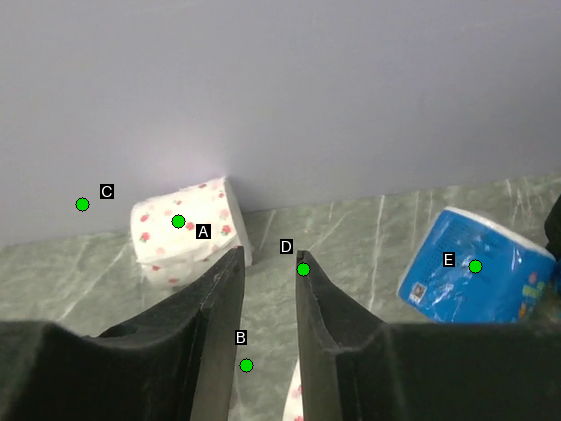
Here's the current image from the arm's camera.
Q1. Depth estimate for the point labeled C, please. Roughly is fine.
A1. I'd say 21 inches.

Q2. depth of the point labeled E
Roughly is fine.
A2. Estimated at 13 inches.

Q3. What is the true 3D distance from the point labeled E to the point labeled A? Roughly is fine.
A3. Around 12 inches.

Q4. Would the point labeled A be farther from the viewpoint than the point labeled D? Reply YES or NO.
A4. YES

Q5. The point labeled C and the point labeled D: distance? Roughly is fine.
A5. 20 inches

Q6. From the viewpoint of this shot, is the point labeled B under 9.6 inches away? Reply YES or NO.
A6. NO

